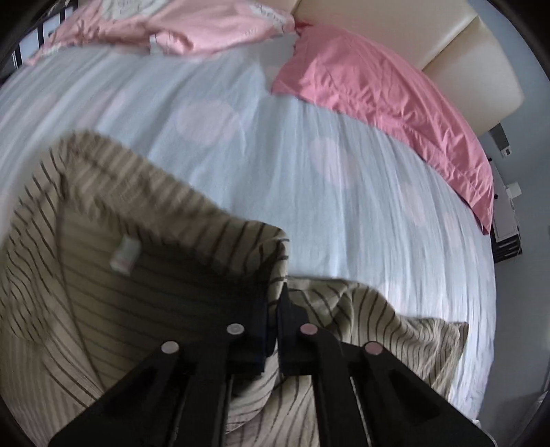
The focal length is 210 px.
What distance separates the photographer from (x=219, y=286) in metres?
0.126

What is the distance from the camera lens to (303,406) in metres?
0.111

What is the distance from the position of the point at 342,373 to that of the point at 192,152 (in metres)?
0.174

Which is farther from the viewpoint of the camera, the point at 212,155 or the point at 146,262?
the point at 212,155

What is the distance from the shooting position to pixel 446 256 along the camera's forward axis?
234 millimetres

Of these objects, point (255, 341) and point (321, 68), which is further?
point (321, 68)

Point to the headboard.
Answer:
[457, 45]

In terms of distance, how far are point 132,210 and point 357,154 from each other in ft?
0.766

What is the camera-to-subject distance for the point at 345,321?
0.451ft

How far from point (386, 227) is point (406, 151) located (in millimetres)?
187

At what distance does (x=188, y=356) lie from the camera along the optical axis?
0.063 metres

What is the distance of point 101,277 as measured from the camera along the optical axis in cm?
10.1

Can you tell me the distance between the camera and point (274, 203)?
6.41 inches

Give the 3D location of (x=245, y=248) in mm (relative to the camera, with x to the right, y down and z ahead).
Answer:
(-16, 9, 126)

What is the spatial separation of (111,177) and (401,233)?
0.279 metres

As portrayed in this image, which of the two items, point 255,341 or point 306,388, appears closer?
point 255,341

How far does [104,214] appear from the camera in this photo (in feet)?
0.374

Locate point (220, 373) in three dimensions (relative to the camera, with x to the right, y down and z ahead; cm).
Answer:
(-1.6, 4.4, 5.4)
